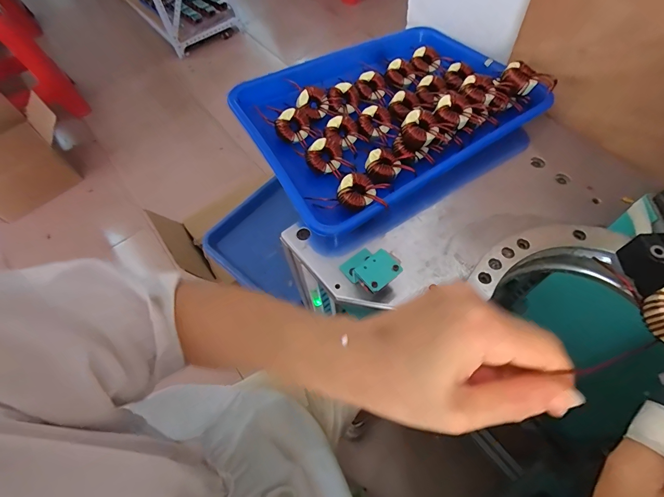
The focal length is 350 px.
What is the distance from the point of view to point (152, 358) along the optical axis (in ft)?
0.873

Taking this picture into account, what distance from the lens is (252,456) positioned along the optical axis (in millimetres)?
385

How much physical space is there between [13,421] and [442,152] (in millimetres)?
404

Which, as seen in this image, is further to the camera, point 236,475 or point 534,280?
point 534,280

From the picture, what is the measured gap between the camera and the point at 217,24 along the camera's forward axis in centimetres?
224.8

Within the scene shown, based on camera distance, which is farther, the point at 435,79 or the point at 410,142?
the point at 435,79

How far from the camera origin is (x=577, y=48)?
1.230 ft

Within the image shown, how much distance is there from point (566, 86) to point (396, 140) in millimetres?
217

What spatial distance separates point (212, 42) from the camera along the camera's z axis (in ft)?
7.199

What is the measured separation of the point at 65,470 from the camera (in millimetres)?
180

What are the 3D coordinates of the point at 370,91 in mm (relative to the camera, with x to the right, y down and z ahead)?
(50, -207, 464)

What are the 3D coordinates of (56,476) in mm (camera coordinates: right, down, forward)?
(-138, 114, 176)

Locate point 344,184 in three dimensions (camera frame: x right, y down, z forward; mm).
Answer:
(13, -65, 360)

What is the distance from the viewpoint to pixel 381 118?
42.4cm

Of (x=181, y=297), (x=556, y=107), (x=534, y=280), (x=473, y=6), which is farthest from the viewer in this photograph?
(x=473, y=6)

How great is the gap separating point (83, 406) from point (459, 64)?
52.3cm

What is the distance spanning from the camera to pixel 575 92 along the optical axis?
1.347 ft

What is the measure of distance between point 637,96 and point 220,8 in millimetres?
2467

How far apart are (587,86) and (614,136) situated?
0.212 ft

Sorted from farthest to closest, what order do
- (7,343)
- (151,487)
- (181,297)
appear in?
(181,297)
(151,487)
(7,343)

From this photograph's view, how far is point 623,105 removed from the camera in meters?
0.374

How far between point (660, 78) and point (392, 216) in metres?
0.283
